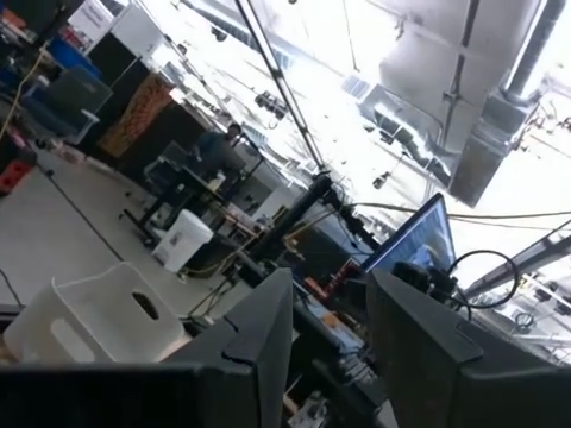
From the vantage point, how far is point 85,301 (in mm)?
542

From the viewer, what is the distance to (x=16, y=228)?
2.571 metres

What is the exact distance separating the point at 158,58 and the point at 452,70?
3504 millimetres

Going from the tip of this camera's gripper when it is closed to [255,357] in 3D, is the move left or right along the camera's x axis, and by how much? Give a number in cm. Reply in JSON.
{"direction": "left", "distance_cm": 1.8}

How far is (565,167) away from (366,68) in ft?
6.759

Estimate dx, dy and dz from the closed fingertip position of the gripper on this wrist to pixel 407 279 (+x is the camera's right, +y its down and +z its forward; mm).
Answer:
(171, 80, 467)

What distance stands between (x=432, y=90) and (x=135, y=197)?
395.7 centimetres

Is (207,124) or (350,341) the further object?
(207,124)

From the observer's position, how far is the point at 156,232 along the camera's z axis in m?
4.449

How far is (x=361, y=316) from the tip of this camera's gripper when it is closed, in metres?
0.449

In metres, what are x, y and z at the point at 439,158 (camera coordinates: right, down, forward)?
(1.692, -0.606, 4.177)

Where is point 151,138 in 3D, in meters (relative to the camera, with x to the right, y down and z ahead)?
(-1.759, -0.995, 5.129)

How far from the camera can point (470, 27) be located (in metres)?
2.725

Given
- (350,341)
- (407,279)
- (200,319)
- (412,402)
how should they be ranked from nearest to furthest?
(412,402) → (407,279) → (200,319) → (350,341)

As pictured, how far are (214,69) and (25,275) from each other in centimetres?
381.1

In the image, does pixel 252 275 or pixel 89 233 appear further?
pixel 89 233

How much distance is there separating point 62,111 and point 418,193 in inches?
160.29

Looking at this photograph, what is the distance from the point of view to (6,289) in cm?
201.8

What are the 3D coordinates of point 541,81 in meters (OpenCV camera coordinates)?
(1.629, -0.843, 2.387)

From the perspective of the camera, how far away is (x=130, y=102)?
192.80 inches

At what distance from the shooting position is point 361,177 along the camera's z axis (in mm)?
5192

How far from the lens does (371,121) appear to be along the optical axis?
4304mm

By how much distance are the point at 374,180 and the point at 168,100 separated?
114.44 inches

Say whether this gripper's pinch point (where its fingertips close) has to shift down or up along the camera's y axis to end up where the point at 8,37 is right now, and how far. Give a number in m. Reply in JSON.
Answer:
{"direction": "up", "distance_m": 1.157}

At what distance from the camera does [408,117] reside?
406.4 cm

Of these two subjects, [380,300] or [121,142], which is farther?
[121,142]

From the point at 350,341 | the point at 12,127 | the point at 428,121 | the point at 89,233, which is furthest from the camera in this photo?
the point at 428,121
